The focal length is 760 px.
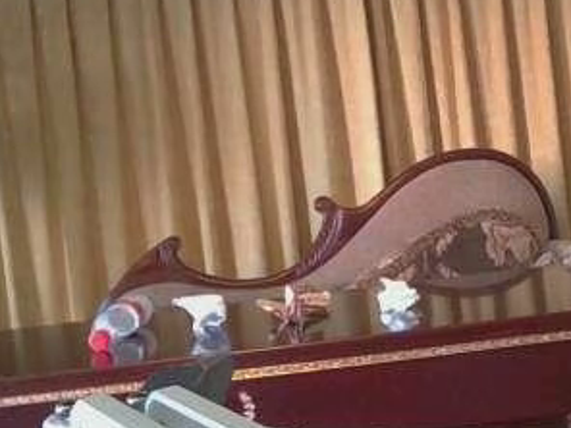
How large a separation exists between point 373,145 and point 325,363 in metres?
2.144

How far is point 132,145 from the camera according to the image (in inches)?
130.95

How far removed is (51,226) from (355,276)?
147.0cm

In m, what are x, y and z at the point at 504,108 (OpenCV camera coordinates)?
(0.950, -0.457, 3.184)

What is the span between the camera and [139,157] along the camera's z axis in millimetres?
3325

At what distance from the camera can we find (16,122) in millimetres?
3370

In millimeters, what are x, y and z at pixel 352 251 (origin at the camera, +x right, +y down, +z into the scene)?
(241, 132, 2688)

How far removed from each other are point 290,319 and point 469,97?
2.190 meters

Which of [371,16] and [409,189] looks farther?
[371,16]

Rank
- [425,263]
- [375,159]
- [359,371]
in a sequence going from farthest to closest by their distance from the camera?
[375,159]
[425,263]
[359,371]

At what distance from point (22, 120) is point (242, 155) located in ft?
3.125

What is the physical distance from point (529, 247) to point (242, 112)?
4.675 feet

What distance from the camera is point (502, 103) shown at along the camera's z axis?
318.4 cm

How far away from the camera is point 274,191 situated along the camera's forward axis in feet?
10.721

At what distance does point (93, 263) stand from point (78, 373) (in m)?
2.277

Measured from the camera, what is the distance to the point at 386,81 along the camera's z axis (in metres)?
3.227

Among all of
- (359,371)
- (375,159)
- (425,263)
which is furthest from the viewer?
(375,159)

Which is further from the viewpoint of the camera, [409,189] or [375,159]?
[375,159]

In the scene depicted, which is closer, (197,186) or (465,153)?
(465,153)

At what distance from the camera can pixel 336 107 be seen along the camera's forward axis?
3.225 meters

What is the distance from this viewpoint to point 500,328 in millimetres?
1076

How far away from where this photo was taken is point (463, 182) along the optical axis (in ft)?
8.589

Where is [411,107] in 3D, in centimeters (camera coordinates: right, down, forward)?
(54.7, -46.3, 321.2)
